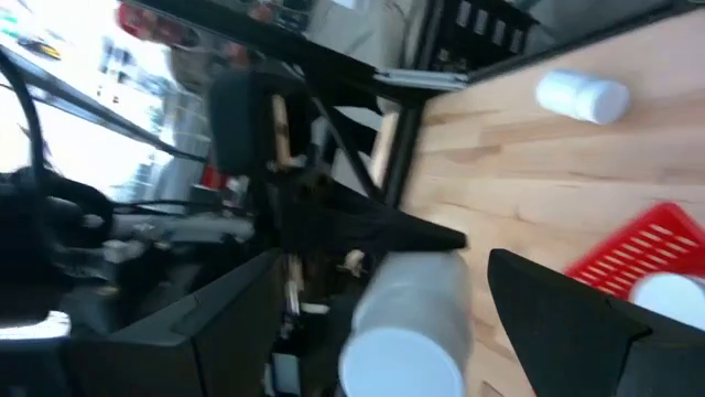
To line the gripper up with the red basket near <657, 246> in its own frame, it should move 7.7 inches to the right and 2.2 inches down.
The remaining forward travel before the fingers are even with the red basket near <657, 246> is 4.7 inches.
